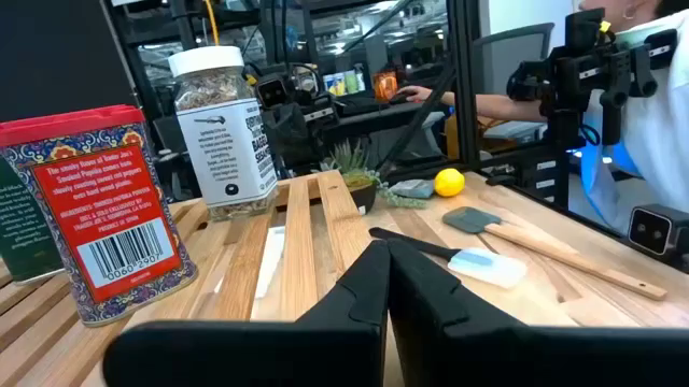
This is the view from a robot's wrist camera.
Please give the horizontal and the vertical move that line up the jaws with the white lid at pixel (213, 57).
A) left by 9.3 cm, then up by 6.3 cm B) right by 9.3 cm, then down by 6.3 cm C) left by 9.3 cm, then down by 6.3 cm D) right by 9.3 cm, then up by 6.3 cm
A) left by 9.3 cm, then up by 6.3 cm
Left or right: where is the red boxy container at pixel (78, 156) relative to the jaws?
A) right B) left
B) left
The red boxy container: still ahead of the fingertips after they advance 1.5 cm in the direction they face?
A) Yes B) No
A) Yes
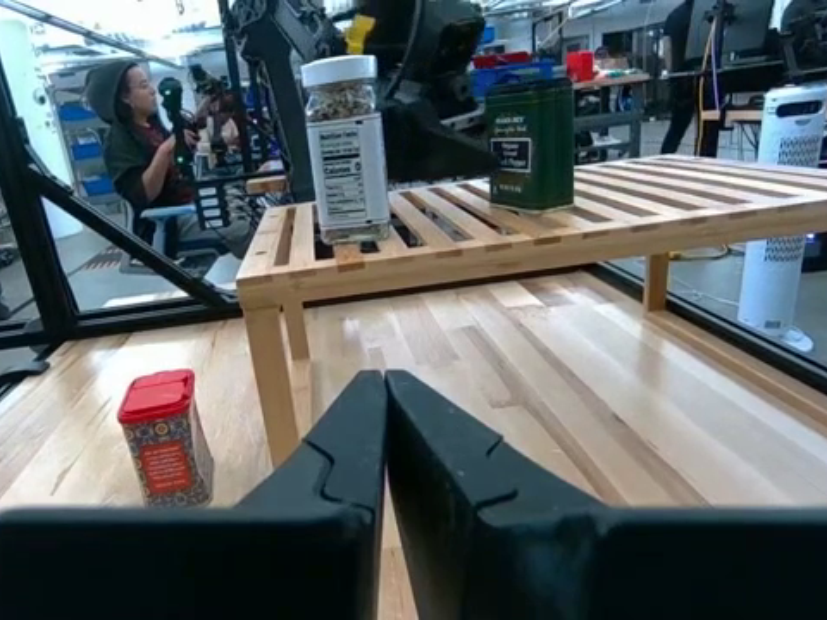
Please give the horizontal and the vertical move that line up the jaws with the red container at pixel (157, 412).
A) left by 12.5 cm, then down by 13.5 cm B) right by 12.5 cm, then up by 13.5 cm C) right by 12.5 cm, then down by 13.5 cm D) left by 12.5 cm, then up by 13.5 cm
A) left by 12.5 cm, then down by 13.5 cm
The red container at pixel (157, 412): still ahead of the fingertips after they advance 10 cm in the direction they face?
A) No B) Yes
B) Yes
